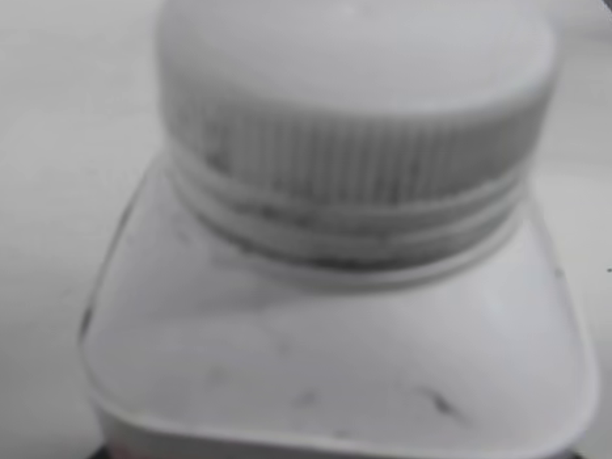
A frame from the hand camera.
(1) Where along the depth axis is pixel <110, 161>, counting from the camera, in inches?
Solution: roughly 8.0 inches
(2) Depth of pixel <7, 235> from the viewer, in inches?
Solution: roughly 6.8 inches
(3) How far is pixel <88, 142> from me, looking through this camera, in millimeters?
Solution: roughly 208 millimeters
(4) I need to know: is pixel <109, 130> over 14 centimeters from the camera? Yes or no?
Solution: yes
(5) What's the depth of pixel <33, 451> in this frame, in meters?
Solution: roughly 0.131 meters
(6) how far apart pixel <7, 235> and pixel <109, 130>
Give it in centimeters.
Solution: roughly 5.6 centimeters
